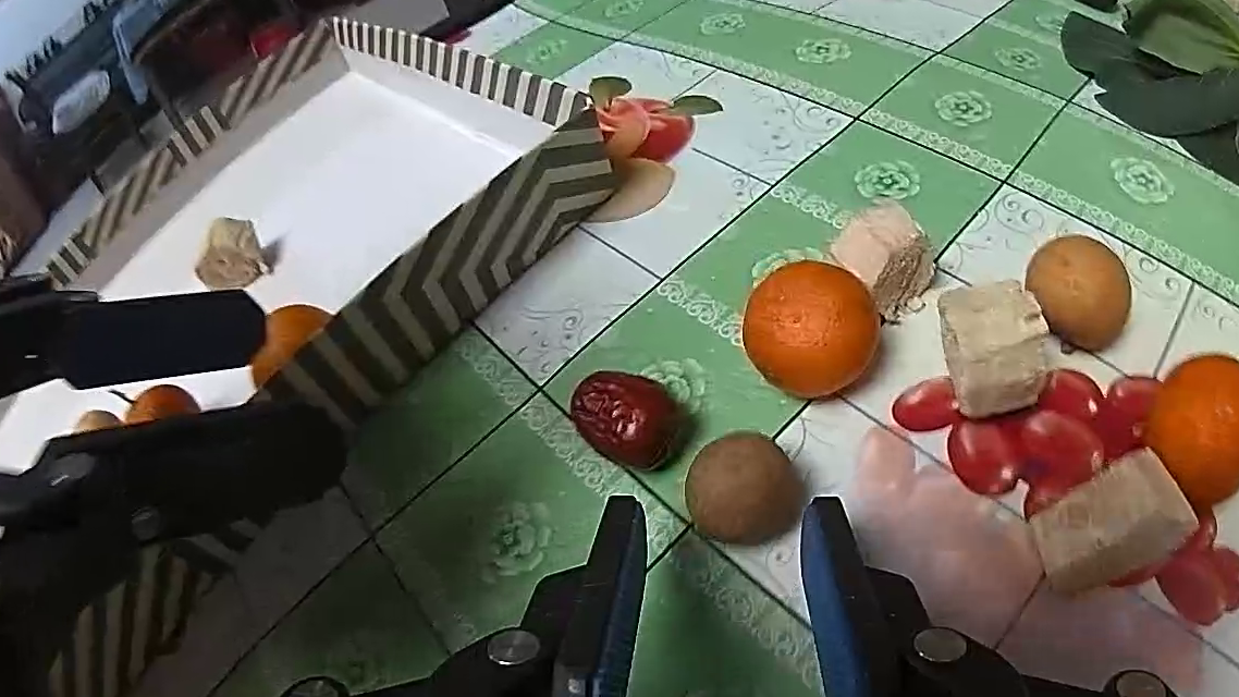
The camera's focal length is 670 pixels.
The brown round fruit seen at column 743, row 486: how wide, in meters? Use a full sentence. To grasp the brown round fruit seen at column 743, row 486, the gripper must open about 0.025 m.
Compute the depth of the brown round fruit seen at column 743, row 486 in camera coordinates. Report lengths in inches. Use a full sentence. Relative to the camera, the brown round fruit seen at column 743, row 486 sits at a depth of 5.0 in.
